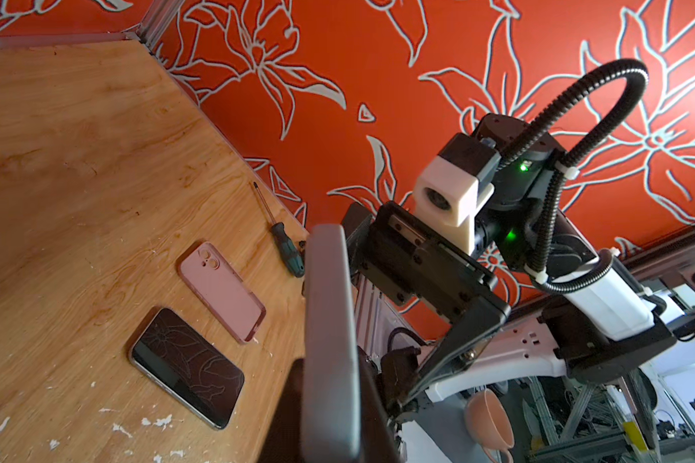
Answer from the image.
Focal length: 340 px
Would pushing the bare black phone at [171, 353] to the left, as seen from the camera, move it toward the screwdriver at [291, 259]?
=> no
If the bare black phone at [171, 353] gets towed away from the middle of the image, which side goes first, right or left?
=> left
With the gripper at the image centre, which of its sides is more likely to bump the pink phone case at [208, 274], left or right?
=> left
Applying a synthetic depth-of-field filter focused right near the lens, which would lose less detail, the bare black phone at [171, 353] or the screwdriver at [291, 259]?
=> the bare black phone
